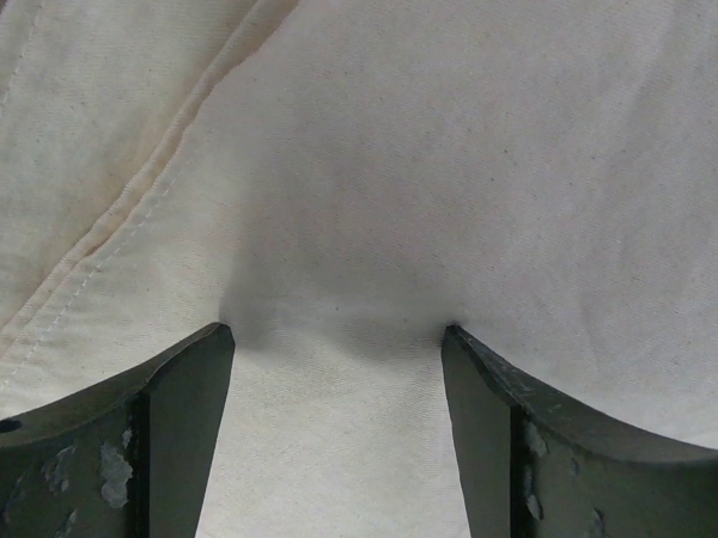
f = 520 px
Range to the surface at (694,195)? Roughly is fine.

Estimated at 13cm.

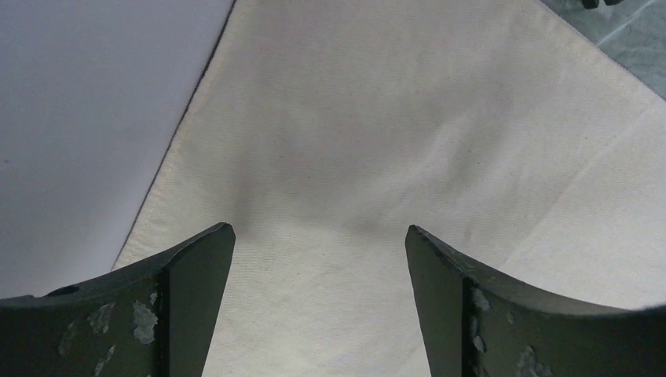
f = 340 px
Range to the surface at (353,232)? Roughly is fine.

Estimated at 18cm.

